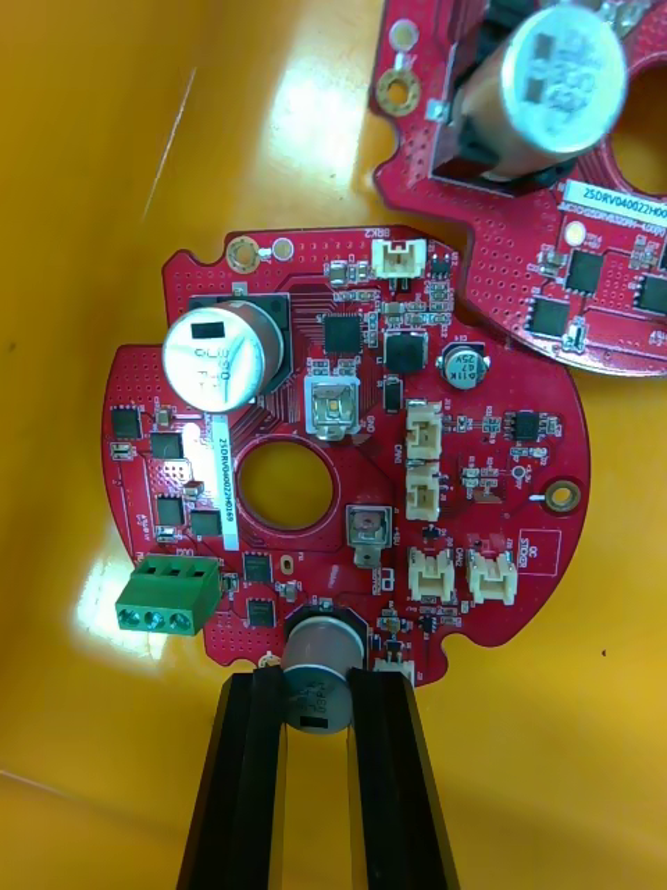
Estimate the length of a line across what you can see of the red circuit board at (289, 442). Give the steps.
Actual size ≈ 9.4 cm
Edge pixels: (103, 424), (588, 473)
Size in pixels = √((588 - 103)² + (473 - 424)²) = 487 px
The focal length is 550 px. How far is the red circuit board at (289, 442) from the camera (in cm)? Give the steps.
Distance from the camera = focal length × actual size / size in pixels = 550 × 9.4 / 487 = 10.6 cm
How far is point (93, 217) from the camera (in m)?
0.096
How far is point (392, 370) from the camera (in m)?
0.098
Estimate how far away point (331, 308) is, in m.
0.096
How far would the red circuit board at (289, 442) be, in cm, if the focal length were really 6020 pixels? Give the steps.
Distance from the camera = focal length × actual size / size in pixels = 6020 × 9.4 / 487 = 116.2 cm
